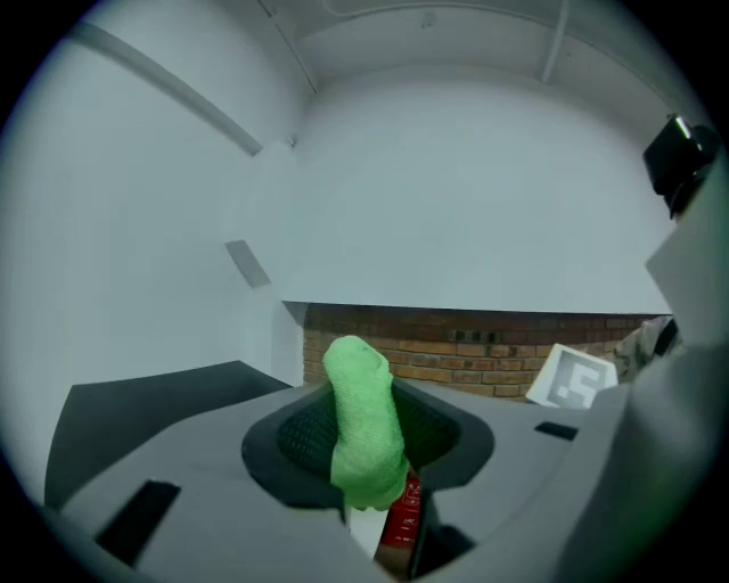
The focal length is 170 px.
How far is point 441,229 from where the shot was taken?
0.558m

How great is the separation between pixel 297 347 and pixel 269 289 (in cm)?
33.3

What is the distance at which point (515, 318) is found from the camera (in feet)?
1.882

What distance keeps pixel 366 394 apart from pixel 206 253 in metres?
0.772

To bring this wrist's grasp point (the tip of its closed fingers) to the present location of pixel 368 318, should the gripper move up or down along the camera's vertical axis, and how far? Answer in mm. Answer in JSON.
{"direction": "down", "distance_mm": 57}

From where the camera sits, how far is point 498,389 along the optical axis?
0.563 meters

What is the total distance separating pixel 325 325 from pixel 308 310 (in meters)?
0.124

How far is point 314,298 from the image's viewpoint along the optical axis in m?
0.676

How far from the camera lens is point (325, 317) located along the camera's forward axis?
32.51 inches

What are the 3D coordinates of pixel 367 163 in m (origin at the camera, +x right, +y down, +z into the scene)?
(0.018, -0.591, 0.672)

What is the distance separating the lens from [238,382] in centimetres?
30.8

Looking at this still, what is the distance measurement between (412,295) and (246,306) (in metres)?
0.717

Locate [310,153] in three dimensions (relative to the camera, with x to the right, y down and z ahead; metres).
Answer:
(-0.297, -0.791, 0.788)

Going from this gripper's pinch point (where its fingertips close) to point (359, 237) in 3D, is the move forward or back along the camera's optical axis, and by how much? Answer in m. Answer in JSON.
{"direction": "forward", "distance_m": 0.535}

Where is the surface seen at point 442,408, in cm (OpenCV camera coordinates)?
(3.6, 5.2, 6.5)

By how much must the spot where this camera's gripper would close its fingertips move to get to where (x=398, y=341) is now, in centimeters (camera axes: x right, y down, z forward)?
(14.0, 15.0, 60.3)

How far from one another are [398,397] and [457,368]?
689 mm

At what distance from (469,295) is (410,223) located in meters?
0.326

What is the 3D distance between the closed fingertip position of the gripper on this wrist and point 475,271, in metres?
0.558

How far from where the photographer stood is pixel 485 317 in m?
0.615

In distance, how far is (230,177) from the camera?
0.563 m

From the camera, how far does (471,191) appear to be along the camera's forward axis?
1.750ft

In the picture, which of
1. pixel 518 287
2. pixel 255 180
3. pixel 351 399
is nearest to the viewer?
pixel 351 399

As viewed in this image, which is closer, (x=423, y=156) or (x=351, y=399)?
(x=351, y=399)

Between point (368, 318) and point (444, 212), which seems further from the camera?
point (368, 318)

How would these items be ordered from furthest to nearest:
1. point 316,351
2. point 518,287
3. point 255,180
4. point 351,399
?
point 316,351 > point 255,180 > point 518,287 > point 351,399

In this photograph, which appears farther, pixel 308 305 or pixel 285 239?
pixel 308 305
